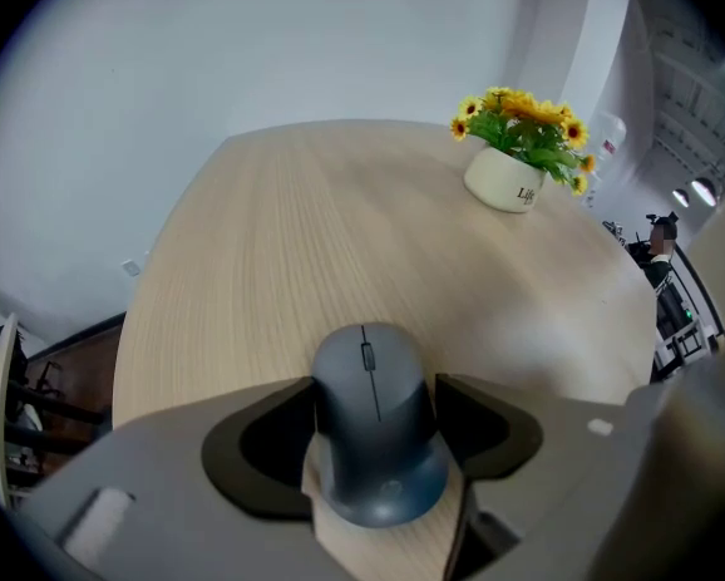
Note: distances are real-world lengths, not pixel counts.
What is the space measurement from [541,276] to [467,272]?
102 mm

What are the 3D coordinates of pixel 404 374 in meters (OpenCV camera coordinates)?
(0.021, 0.043, 0.091)

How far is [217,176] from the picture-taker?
314 millimetres

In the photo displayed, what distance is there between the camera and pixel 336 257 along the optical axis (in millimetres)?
178

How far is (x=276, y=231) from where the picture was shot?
0.660 feet

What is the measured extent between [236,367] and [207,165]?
56.1cm

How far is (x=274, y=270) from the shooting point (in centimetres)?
17.0

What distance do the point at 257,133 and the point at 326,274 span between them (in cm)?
69.8

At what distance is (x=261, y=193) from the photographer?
256mm

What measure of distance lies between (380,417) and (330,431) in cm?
2.9

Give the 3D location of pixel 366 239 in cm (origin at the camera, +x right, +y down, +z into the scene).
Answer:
(0.4, -5.4, 19.2)

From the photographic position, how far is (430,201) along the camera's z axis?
9.30 inches

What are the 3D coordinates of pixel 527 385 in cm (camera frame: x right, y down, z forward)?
(12.6, 7.4, 10.8)

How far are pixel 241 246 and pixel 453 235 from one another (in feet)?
0.787

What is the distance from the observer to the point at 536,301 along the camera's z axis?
149 millimetres

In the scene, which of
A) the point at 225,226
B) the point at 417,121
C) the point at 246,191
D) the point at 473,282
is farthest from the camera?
the point at 417,121

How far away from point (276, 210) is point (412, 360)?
0.239 m

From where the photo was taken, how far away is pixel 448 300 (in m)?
0.152

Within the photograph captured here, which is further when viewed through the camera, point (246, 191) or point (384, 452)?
point (246, 191)

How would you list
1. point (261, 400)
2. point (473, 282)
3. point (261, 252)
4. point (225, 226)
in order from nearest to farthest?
point (261, 400), point (473, 282), point (261, 252), point (225, 226)

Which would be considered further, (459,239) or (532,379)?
(459,239)

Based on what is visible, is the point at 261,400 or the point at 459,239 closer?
the point at 261,400

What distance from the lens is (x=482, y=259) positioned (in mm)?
179
